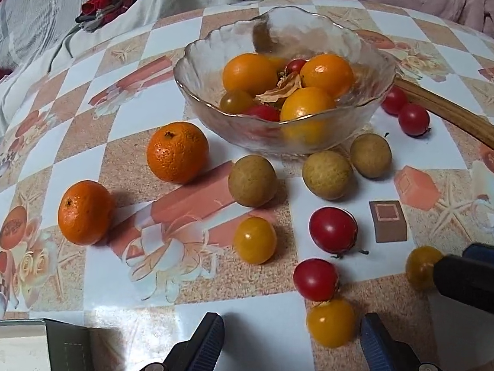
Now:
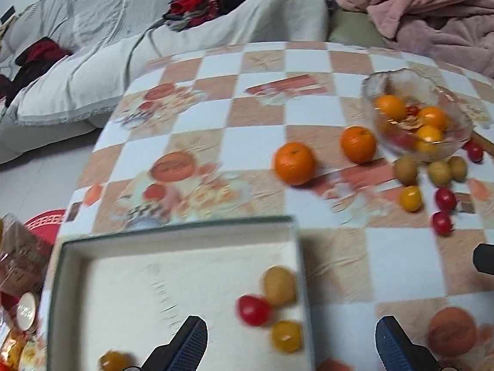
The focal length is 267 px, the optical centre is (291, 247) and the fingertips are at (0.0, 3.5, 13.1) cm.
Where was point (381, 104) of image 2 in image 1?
[231, 71]
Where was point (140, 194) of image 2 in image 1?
out of view
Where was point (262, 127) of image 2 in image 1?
[85, 152]
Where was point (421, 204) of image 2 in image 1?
[277, 246]
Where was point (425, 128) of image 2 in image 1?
[299, 93]
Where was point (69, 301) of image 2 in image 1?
out of view
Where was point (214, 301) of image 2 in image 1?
out of view
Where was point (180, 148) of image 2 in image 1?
[20, 201]
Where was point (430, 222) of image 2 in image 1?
[294, 278]
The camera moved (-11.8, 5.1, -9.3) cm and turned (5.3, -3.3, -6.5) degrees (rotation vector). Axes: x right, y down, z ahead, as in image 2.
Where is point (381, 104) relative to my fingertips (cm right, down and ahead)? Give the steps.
Match in image 1: (231, 71)
Lens distortion: too large to triangulate
Depth by eye ~ 24.8 cm
Right of the camera ~ 9.8 cm
Down from the camera ~ -15.5 cm
From the fingertips = (right, down, depth) - fingertips = (9.8, -15.5, 24.8) - (0.0, 3.5, 13.1) = (9.8, -19.0, 11.7) cm
Between the fingers? no
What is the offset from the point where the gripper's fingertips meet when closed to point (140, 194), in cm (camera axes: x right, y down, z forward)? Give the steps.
Match in image 1: out of view, so can't triangulate
Depth by eye ~ 23.4 cm
Right of the camera ~ -15.1 cm
Down from the camera ~ -5.4 cm
From the fingertips = (right, down, depth) - fingertips = (-15.1, -5.4, 23.4) - (0.0, 3.5, 13.1) = (-15.1, -8.9, 10.3) cm
Between the fingers? no
